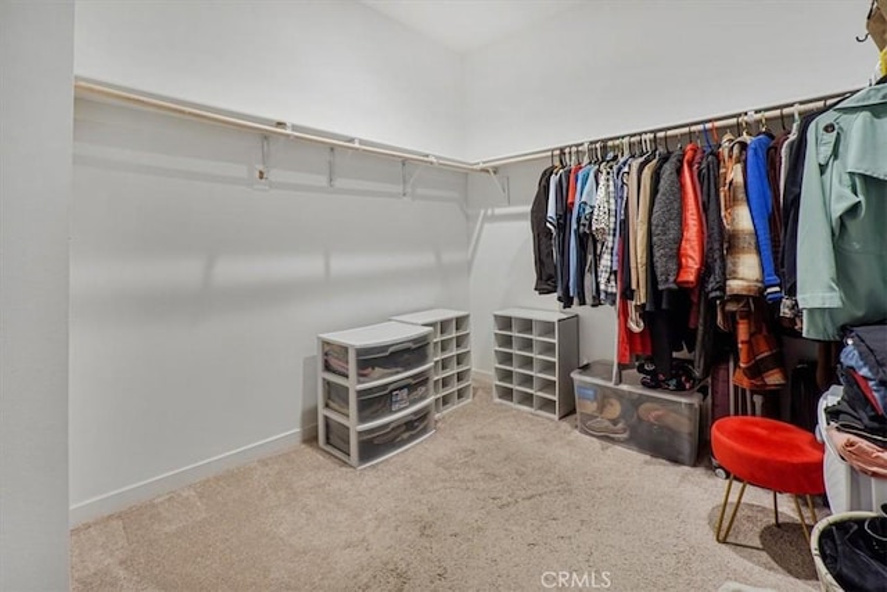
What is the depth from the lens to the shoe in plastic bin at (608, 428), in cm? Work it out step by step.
Edge pixels: (580, 426), (629, 435)
Physical size across the view ~ 30.1 cm
Apparent size = sqrt((629 - 580)**2 + (435 - 426)**2) = 50 px
Focal length ~ 420 px
Distance = focal length * physical size / apparent size = 420 * 30.1 / 50 = 252.8 cm
